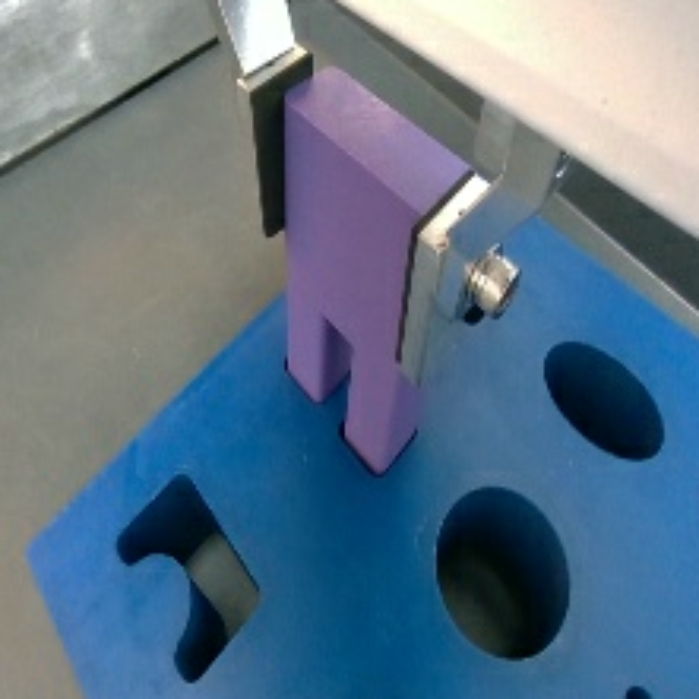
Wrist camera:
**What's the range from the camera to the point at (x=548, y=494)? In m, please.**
around 0.171 m

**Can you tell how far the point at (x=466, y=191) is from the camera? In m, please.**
around 0.119 m

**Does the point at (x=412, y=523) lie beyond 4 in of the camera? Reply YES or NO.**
YES

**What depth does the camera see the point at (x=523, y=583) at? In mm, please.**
around 192 mm

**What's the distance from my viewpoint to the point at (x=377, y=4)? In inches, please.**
around 3.5 in

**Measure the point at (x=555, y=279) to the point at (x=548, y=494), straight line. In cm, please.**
around 7.6 cm

